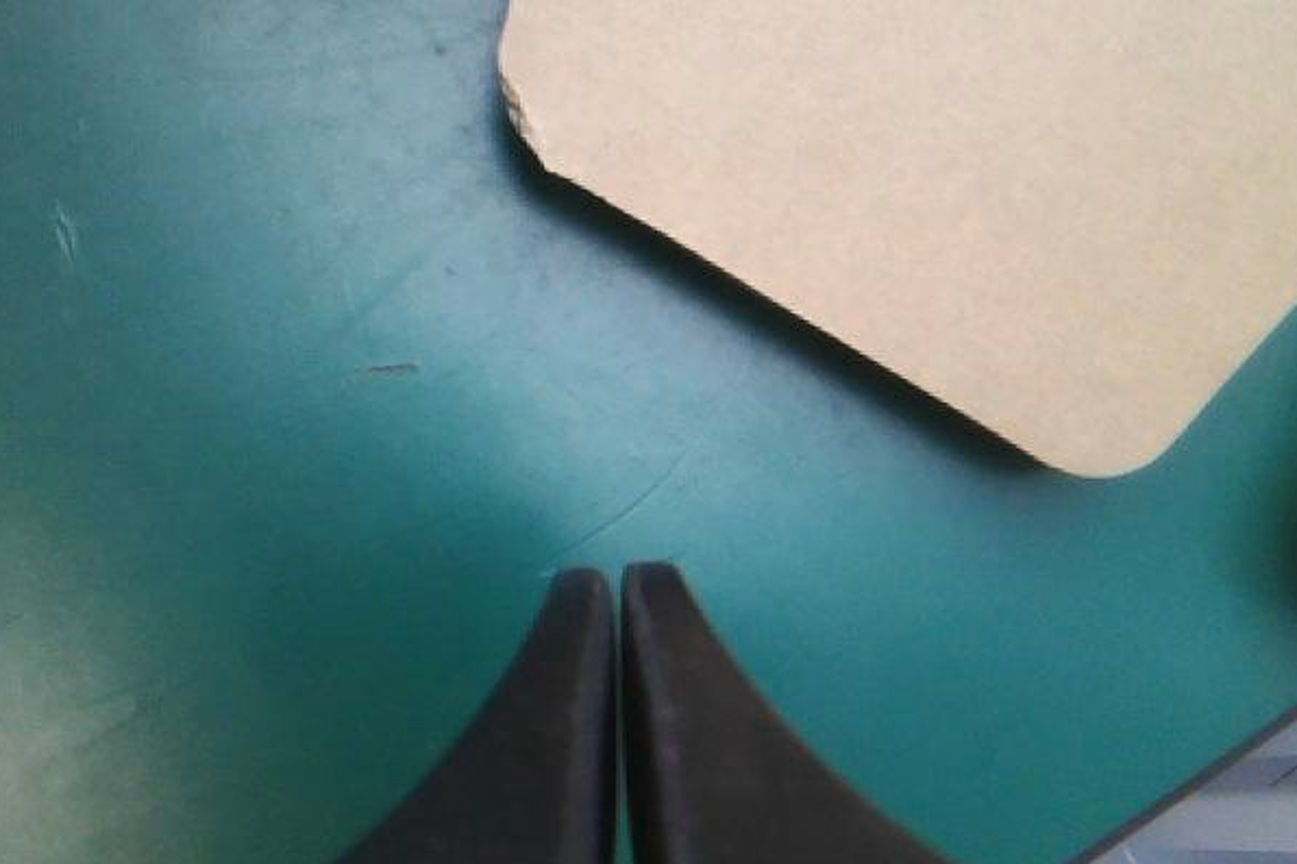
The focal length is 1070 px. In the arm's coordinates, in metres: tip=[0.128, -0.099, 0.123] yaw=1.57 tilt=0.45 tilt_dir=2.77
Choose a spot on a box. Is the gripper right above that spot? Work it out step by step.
Box: pixel (921, 138)
Where the gripper would land: (559, 577)
Offset right in the picture: about 0.063 m
Offset up in the picture: about 0.072 m
Picture right, in the arm's axes = (cos(yaw), sin(yaw)) = (cos(1.57), sin(1.57)) = (0.001, 1.000)
Picture up, in the arm's axes = (-sin(yaw), cos(yaw)) = (-1.000, 0.001)
Move = offset right * picture right + offset up * picture up = 0.063 * (0.001, 1.000) + 0.072 * (-1.000, 0.001) = (-0.072, 0.063) m
Target = tip + move = (0.128, -0.099) + (-0.072, 0.063) = (0.056, -0.036) m
Distance to move = sqrt((-0.072)^2 + 0.063^2) = 0.096 m
Lined up (within 0.02 m)? 0.096 >= 0.02, so no
